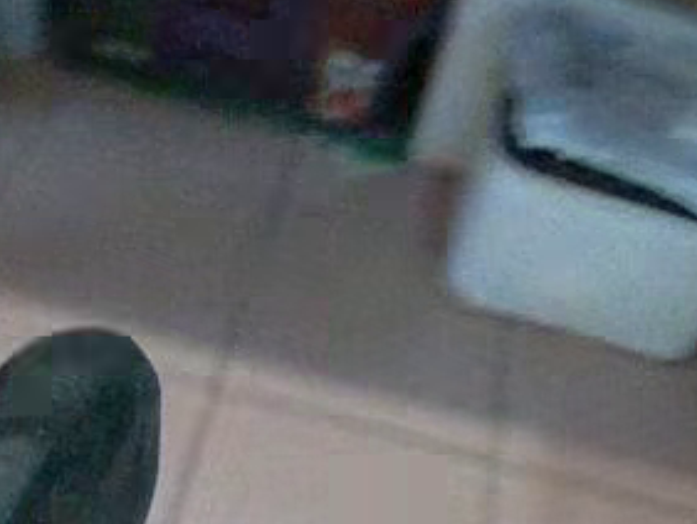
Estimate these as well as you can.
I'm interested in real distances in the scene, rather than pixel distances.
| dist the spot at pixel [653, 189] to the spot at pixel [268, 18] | 455 mm |
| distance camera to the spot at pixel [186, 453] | 873 mm |
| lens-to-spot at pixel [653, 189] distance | 900 mm |
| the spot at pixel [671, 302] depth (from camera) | 987 mm |
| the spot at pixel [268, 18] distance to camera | 1102 mm |
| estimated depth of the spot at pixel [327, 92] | 1157 mm |
